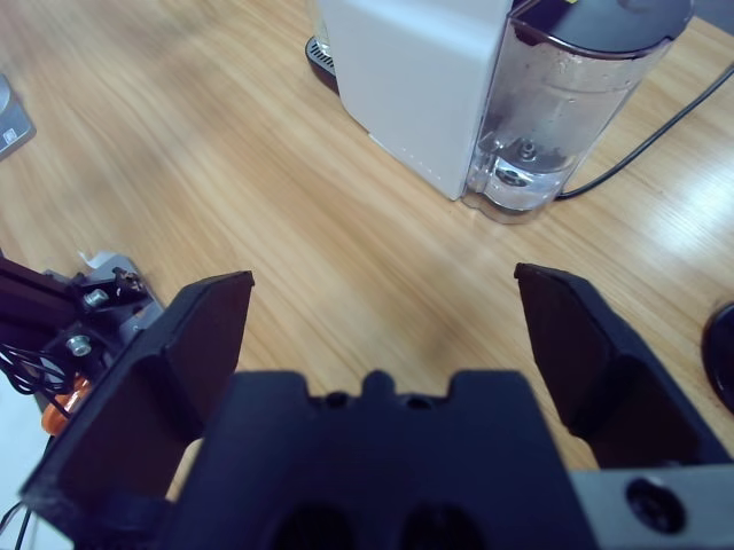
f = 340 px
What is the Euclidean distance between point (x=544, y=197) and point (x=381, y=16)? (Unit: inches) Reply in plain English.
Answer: It's about 7.3 inches.
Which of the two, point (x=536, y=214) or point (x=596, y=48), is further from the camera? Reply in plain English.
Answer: Point (x=536, y=214), I'd say.
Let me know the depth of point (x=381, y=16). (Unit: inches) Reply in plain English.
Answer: That's 9.3 inches.
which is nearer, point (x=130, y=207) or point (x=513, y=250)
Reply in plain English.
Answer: It looks like point (x=513, y=250) is nearer.
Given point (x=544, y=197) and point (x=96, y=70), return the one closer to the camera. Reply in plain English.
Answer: Point (x=544, y=197) is in front.
